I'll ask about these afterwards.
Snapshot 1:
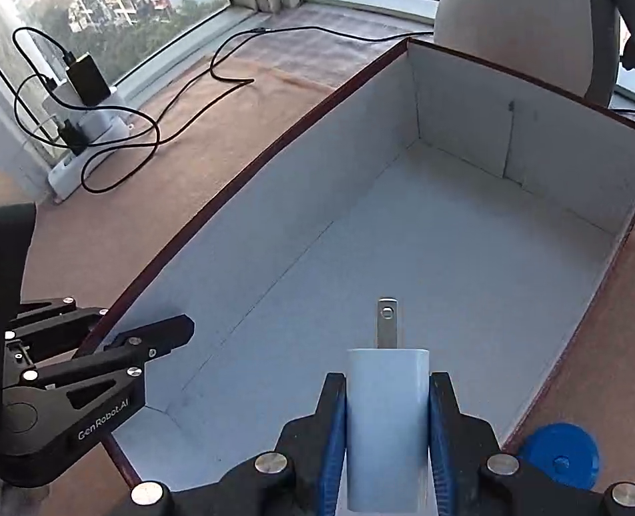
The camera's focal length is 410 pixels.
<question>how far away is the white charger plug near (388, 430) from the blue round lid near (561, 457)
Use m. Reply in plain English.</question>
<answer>The distance separating the blue round lid near (561, 457) and the white charger plug near (388, 430) is roughly 0.156 metres.</answer>
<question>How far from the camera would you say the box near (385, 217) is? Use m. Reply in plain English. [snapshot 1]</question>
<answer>The distance between the lens and the box near (385, 217) is 0.307 metres.</answer>
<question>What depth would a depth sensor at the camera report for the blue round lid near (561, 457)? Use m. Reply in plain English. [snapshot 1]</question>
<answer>The range from the camera to the blue round lid near (561, 457) is 0.178 metres.</answer>
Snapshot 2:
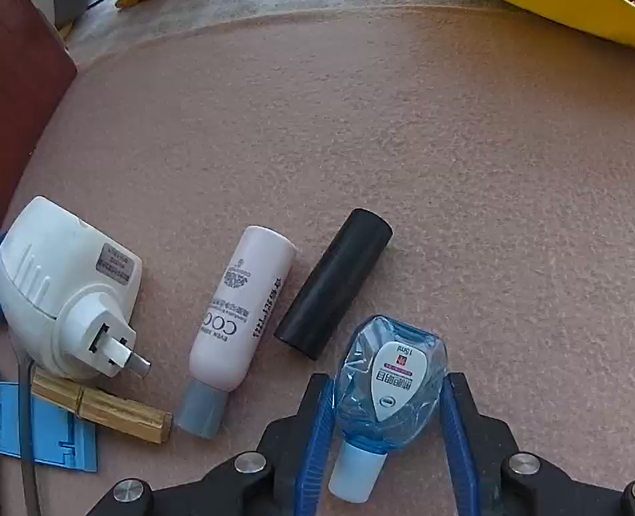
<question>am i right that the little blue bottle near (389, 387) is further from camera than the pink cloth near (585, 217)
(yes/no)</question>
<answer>no</answer>
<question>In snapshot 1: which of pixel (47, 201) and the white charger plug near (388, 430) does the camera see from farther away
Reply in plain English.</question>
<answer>Between pixel (47, 201) and the white charger plug near (388, 430), the more distant from the lens is pixel (47, 201).</answer>
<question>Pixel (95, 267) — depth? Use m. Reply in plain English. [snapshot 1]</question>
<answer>By my estimate, pixel (95, 267) is 0.374 metres from the camera.</answer>
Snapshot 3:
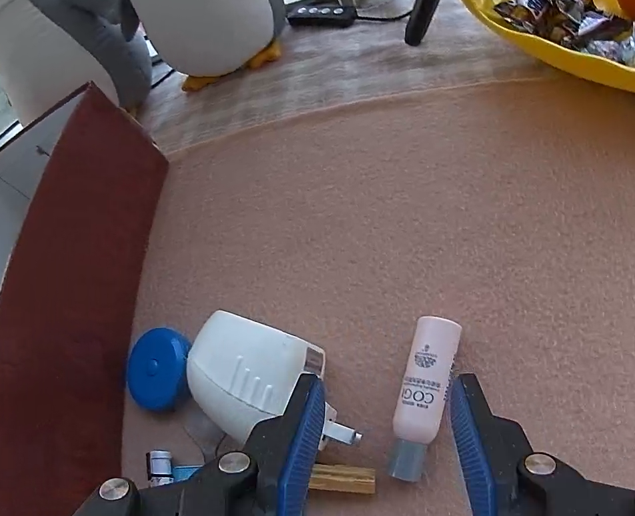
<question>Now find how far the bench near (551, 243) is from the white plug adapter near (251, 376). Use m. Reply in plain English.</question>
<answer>The distance from the white plug adapter near (251, 376) to the bench near (551, 243) is 0.157 metres.</answer>
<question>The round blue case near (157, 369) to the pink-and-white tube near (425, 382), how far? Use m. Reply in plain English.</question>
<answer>Going straight from the round blue case near (157, 369) to the pink-and-white tube near (425, 382) covers 0.152 metres.</answer>
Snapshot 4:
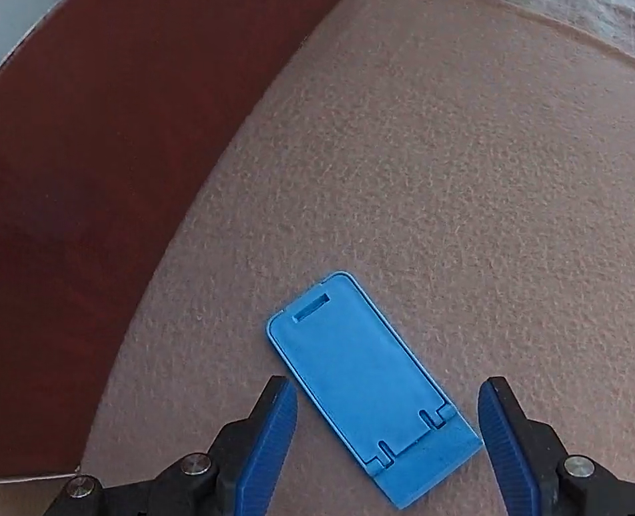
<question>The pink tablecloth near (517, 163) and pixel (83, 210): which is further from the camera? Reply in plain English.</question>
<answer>When the pink tablecloth near (517, 163) and pixel (83, 210) are compared by camera distance, the farther is the pink tablecloth near (517, 163).</answer>
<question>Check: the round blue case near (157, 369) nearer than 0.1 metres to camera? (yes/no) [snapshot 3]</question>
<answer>no</answer>
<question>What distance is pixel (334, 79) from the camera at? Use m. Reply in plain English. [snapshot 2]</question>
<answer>Looking through the camera, pixel (334, 79) is about 0.193 metres away.</answer>
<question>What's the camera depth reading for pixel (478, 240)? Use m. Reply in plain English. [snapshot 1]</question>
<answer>From where the picture was taken, pixel (478, 240) is about 0.277 metres away.</answer>
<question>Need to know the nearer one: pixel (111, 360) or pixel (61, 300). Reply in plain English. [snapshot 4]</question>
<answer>Between pixel (111, 360) and pixel (61, 300), the one that comes first in depth is pixel (61, 300).</answer>
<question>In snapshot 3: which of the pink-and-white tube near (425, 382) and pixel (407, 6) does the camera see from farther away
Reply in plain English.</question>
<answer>Of the pink-and-white tube near (425, 382) and pixel (407, 6), the one sitting further away is pixel (407, 6).</answer>
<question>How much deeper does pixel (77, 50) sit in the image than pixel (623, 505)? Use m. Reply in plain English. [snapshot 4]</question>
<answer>Depth-wise, pixel (77, 50) exceeds pixel (623, 505) by 0.037 metres.</answer>
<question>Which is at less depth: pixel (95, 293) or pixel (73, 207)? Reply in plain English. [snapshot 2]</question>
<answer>Between pixel (95, 293) and pixel (73, 207), the one that comes first in depth is pixel (95, 293).</answer>
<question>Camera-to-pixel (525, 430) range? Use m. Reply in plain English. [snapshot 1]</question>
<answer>The estimated depth of pixel (525, 430) from the camera is 0.203 metres.</answer>
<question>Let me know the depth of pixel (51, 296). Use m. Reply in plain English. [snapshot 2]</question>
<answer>Along the camera's viewing axis, pixel (51, 296) is 0.114 metres out.</answer>
